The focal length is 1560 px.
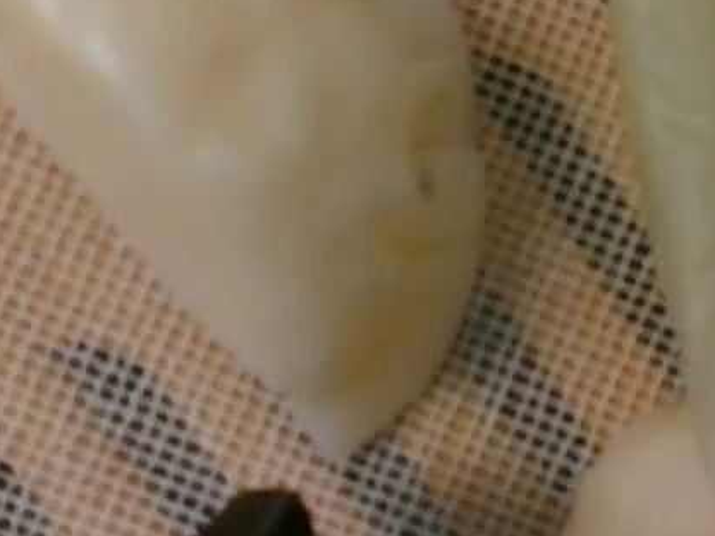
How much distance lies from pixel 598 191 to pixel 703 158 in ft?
0.064

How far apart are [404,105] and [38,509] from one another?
0.047 meters

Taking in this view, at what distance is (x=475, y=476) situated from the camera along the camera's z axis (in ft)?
0.442

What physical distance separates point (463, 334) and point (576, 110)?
22mm

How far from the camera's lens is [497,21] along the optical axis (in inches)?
5.22

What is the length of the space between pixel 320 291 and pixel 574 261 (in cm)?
2.5

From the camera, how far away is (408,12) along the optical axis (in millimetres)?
121

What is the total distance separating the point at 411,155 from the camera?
0.395 feet

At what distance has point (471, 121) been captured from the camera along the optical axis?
12.8 centimetres

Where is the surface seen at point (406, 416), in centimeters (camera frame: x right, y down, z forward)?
(0.4, 1.3, 13.5)

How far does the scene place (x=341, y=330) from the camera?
121 millimetres

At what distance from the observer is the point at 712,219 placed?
114 millimetres

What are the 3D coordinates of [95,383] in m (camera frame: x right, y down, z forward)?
(-0.021, 0.009, 0.133)

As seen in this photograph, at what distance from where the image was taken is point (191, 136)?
0.115 meters

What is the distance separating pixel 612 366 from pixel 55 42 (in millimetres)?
52

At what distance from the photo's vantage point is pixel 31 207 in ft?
0.436

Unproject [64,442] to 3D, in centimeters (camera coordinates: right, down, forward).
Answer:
(-2.4, 1.4, 13.5)

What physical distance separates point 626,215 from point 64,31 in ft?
0.158
